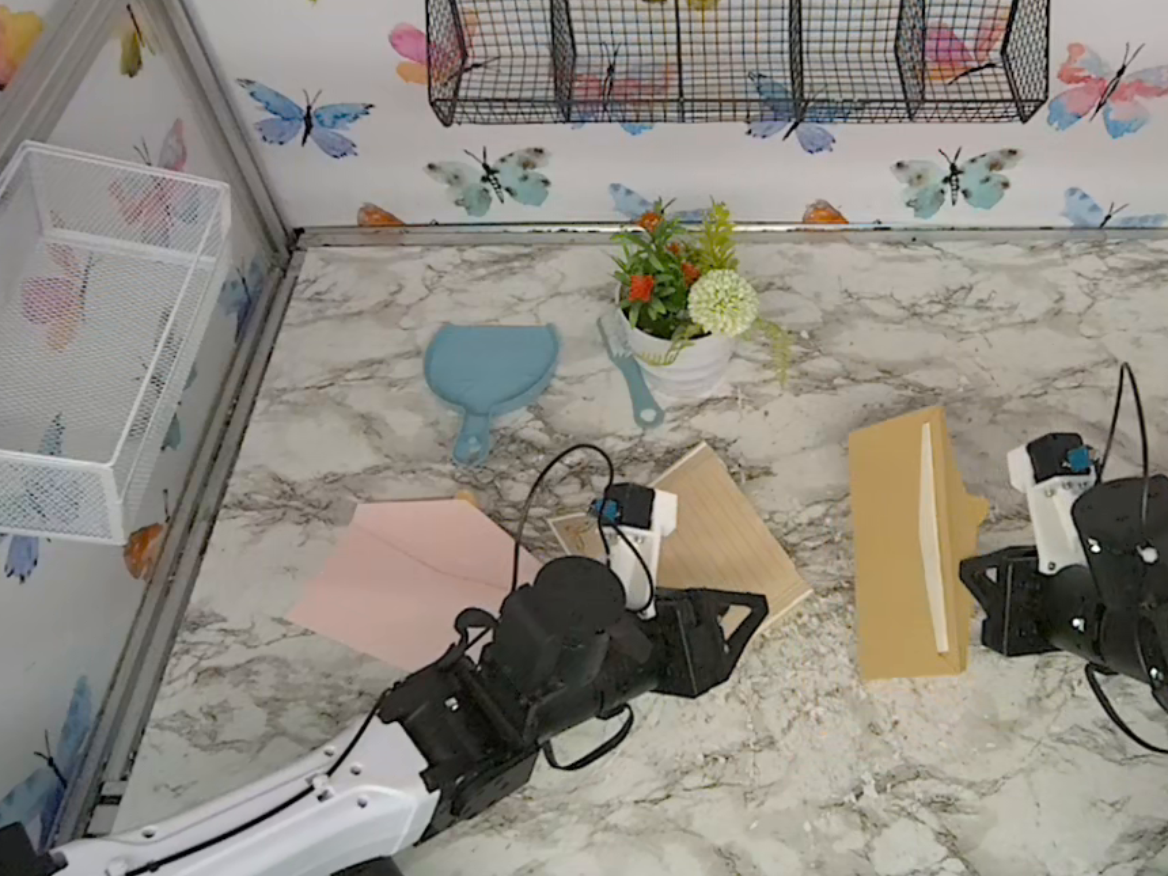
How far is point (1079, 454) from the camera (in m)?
0.69
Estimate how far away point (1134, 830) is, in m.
0.82
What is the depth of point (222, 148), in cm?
113.4
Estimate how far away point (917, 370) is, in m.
1.11
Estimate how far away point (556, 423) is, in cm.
107.3
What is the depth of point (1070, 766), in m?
0.85
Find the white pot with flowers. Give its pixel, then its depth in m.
(682, 299), 0.969 m
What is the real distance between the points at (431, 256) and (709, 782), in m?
0.69
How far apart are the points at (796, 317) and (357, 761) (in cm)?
72.4
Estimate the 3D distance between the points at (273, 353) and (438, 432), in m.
0.23
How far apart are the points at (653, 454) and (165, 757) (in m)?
0.50
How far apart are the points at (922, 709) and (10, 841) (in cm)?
65.7
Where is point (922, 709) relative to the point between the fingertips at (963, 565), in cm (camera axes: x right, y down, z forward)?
-1.2, 14.5, 9.7
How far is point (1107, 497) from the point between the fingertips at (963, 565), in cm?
19.5
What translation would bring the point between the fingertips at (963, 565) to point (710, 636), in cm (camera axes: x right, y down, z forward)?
-19.3, 3.1, -7.9
